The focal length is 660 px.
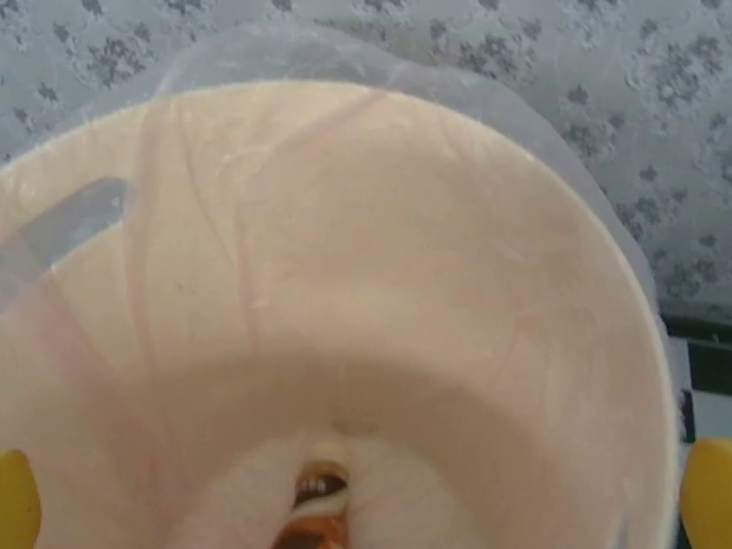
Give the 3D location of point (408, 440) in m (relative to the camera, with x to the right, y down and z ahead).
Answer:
(0.029, 0.115, 0.467)

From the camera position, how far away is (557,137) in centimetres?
23.8

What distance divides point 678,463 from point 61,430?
27.5 centimetres

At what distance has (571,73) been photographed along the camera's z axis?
0.383 meters

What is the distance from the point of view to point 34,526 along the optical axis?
0.318 ft

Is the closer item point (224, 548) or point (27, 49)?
point (27, 49)

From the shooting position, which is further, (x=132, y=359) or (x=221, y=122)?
(x=132, y=359)

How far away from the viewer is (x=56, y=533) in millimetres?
320

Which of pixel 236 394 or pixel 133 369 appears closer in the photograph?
pixel 133 369

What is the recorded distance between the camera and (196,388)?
1.340 feet

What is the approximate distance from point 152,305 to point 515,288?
0.188 m

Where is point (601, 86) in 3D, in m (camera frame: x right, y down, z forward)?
(0.141, -0.113, 0.389)

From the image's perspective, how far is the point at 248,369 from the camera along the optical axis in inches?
16.64

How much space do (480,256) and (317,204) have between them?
0.282ft

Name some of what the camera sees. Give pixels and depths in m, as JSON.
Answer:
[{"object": "bin", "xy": [620, 379], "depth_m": 0.206}]

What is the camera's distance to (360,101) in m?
0.272

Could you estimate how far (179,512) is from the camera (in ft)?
1.452

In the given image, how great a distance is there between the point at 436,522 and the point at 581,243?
11.31 inches
